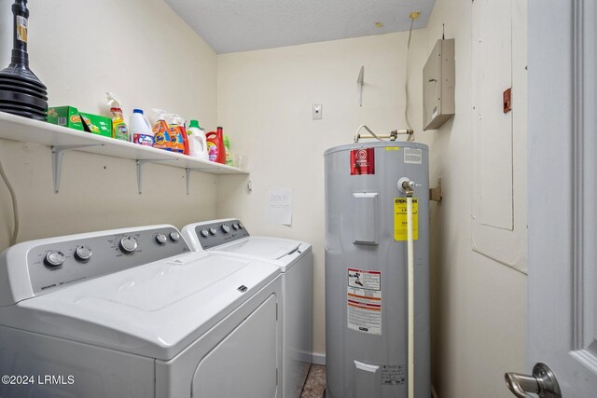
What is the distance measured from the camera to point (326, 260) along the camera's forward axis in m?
1.49

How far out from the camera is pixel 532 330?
48 centimetres

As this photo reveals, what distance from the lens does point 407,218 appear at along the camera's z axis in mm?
1215

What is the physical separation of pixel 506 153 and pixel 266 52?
6.51 feet

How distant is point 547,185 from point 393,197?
2.72ft

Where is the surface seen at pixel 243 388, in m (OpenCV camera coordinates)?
(-0.19, 0.67, 0.86)

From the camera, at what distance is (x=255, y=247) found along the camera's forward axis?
1635mm

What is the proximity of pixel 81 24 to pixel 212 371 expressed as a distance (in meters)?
1.57

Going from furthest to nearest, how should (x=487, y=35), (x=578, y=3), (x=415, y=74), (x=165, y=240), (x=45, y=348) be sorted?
(x=415, y=74) > (x=165, y=240) > (x=487, y=35) > (x=45, y=348) > (x=578, y=3)

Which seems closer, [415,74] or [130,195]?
[130,195]

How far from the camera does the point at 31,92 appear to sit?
772 mm

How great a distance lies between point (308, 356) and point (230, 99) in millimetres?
2254

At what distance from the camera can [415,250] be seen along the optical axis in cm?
129

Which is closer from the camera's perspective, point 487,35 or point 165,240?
point 487,35

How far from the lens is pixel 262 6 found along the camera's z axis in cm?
166

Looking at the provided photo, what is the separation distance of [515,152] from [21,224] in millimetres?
1808

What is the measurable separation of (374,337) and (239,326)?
0.81m

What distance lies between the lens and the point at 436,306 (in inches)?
63.8

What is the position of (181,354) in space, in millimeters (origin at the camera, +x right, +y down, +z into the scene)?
(-284, 378, 587)

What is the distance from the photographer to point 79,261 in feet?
2.89

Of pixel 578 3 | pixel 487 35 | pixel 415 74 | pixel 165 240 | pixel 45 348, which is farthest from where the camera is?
pixel 415 74

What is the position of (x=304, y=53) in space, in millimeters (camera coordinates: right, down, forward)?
(52, -1236, 2057)
